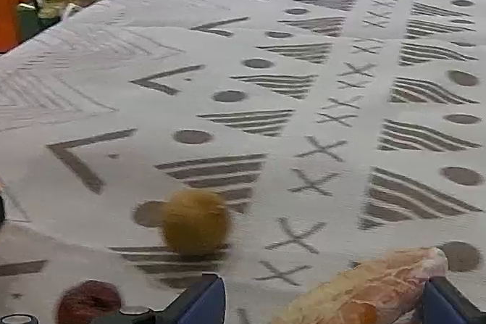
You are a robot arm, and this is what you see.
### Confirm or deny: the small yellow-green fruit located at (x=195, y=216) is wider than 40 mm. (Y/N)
N.

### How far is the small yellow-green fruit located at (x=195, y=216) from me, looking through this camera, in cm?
About 19.5 cm.

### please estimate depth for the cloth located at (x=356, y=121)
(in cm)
About 26.7 cm.

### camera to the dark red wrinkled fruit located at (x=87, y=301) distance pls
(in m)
About 0.160 m.

